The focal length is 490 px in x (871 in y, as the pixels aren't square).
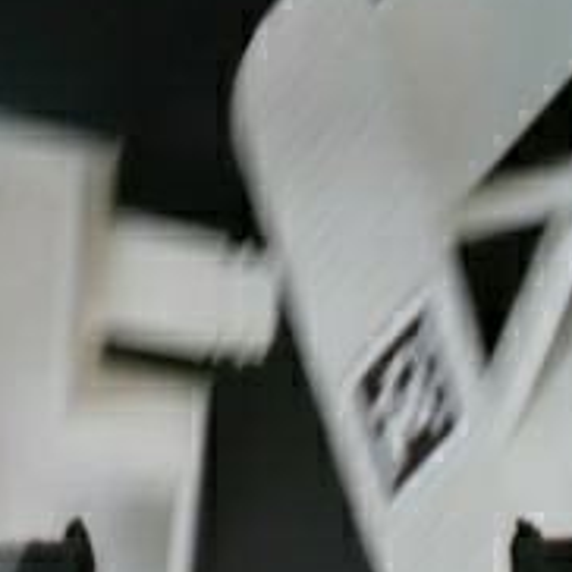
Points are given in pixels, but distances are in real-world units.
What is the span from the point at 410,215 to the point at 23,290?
0.365 ft

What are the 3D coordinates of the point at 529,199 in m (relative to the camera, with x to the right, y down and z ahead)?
(0.070, -0.014, 0.146)

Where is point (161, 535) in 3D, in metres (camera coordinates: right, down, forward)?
(-0.038, 0.044, 0.152)

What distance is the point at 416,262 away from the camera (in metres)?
0.145

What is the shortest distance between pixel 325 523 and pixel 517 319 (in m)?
0.068

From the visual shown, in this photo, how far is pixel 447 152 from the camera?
0.144 m

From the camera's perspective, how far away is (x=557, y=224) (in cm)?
14.8

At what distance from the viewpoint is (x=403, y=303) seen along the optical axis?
14.6 centimetres

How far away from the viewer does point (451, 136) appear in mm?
144

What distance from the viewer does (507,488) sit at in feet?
0.507

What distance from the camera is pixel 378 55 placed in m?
0.139

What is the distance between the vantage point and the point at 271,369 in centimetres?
15.0

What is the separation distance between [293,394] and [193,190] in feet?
0.151

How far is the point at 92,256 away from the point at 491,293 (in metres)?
0.119

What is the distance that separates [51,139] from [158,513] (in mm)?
69

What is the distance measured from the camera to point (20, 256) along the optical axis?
0.457 ft

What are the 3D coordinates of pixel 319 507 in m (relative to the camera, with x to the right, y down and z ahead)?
(0.010, 0.039, 0.156)

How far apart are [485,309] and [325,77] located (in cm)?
6.4
